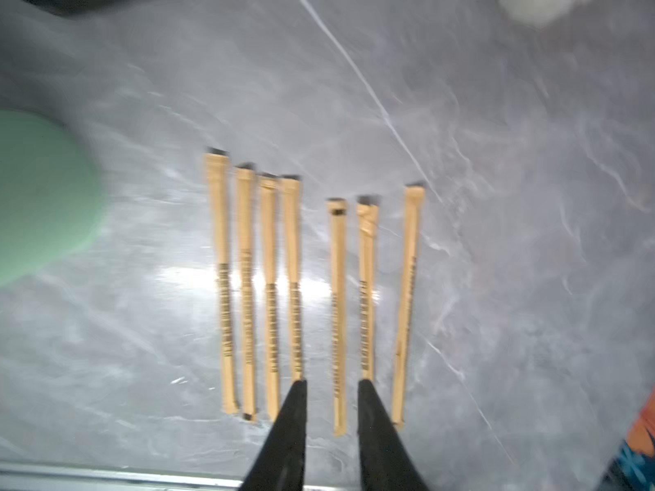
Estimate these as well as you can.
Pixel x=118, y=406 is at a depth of 28.7 centimetres.
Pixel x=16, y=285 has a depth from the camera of 24.0 centimetres.
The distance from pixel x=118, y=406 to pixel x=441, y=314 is 33.8 centimetres.
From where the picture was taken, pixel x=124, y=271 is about 23.8 centimetres away.
